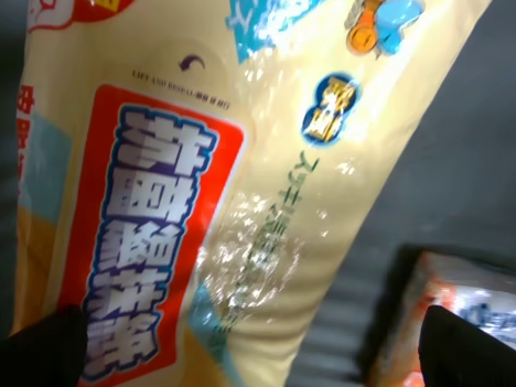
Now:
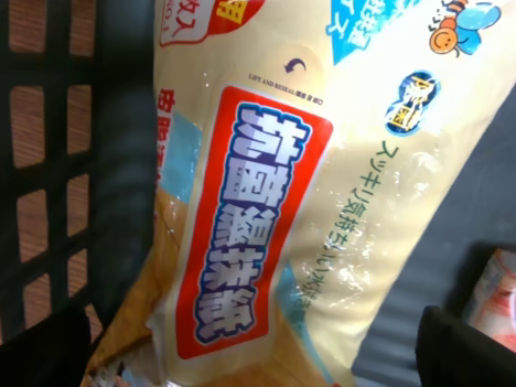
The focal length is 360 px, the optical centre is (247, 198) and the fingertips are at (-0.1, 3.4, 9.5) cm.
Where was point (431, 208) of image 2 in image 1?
[358, 222]
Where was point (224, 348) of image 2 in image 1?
[118, 385]
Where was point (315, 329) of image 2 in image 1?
[238, 352]
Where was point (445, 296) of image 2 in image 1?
[376, 303]
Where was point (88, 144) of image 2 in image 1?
out of view
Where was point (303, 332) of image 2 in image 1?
[223, 357]
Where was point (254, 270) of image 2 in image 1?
[158, 292]
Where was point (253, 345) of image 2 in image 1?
[156, 377]
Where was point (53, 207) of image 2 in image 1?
out of view
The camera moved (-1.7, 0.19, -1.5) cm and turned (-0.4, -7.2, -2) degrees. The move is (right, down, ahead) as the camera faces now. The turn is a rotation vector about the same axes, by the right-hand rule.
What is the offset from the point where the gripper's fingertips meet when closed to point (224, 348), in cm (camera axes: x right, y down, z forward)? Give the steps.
In image 1: (118, 385)
Lens distortion: small
With the camera's turn undone = (118, 385) rotated by (0.4, 7.2, 2) degrees = (161, 371)
Disparity in x = 161 - 224 = -63 px
Pixels from centre = 161 - 247 = -86 px
Depth = (focal length · move right - pixels from centre · move ahead) / disparity = (360 · (-1.7) - (-86) · (-1.5)) / (-63) = (-612 - 129) / (-63) = -741 / (-63) = 11.8 cm
Right of the camera = (x - centre x) · depth / focal length = (224 - 247) · 11.8 / 360 = -0.8 cm
Down from the camera = (y - centre y) · depth / focal length = (348 - 198) · 11.8 / 360 = 4.9 cm
Offset = (right, down, depth) - fingertips = (-0.8, 4.9, 11.8) - (-0.1, 3.4, 9.5) = (-0.7, 1.5, 2.3) cm
Between the fingers? no
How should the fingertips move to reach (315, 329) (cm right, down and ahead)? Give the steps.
In image 1: (238, 352)
Lens distortion: small
With the camera's turn undone = (238, 352) rotated by (0.4, 7.2, 2) degrees = (278, 350)
Disparity in x = 278 - 315 = -37 px
Pixels from centre = 278 - 247 = 31 px
Depth = (focal length · move right - pixels from centre · move ahead) / disparity = (360 · (-1.7) - 31 · (-1.5)) / (-37) = (-612 - (-46.5)) / (-37) = -565.5 / (-37) = 15.3 cm
Right of the camera = (x - centre x) · depth / focal length = (315 - 247) · 15.3 / 360 = 2.9 cm
Down from the camera = (y - centre y) · depth / focal length = (329 - 198) · 15.3 / 360 = 5.6 cm
Offset = (right, down, depth) - fingertips = (2.9, 5.6, 15.3) - (-0.1, 3.4, 9.5) = (3.0, 2.2, 5.8) cm
Between the fingers? no
